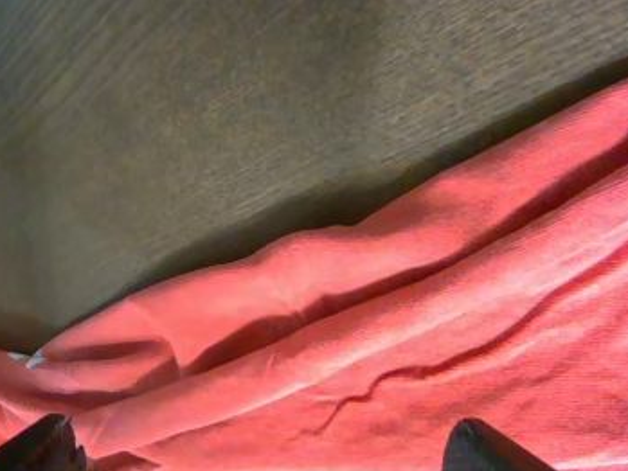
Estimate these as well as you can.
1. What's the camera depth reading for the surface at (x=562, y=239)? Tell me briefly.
145 mm.
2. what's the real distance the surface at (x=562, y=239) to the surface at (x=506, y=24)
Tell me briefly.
Roughly 54 mm.
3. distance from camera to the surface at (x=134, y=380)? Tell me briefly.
Roughly 263 mm from the viewpoint.
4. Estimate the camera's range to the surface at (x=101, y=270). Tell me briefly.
The surface at (x=101, y=270) sits about 264 mm away.
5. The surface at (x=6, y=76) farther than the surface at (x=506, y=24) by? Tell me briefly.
Depth difference is 94 mm.
